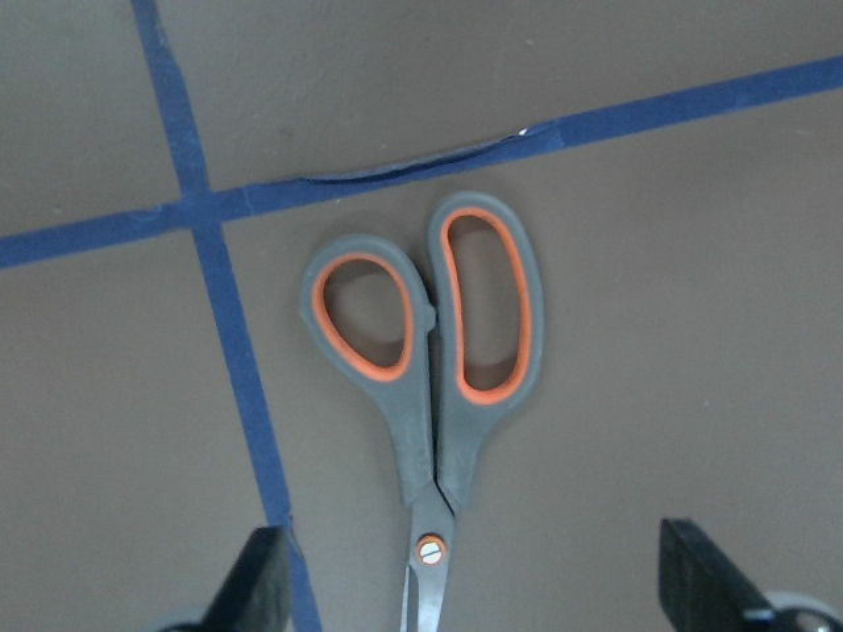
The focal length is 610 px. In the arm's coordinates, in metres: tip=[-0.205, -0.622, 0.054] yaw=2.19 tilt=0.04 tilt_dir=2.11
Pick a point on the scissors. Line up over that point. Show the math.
Scissors: at (435, 477)
Going straight down, the gripper lands at: (454, 473)
Error right in the picture ≈ -0.006 m
Error up in the picture ≈ -0.002 m
Picture right, in the arm's axes = (cos(yaw), sin(yaw)) = (cos(2.19), sin(2.19)) = (-0.580, 0.814)
Picture up, in the arm's axes = (-sin(yaw), cos(yaw)) = (-0.814, -0.580)
Move = error right × picture right + error up × picture up = -0.006 × (-0.580, 0.814) + (-0.002) × (-0.814, -0.580) = (0.005, -0.004) m
Goal = tip + move = (-0.205, -0.622) + (0.005, -0.004) = (-0.200, -0.626) m
Distance to move = √(0.005² + (-0.004)²) = 0.006 m
Already lined up (within 0.02 m)? 0.006 < 0.02, so yes
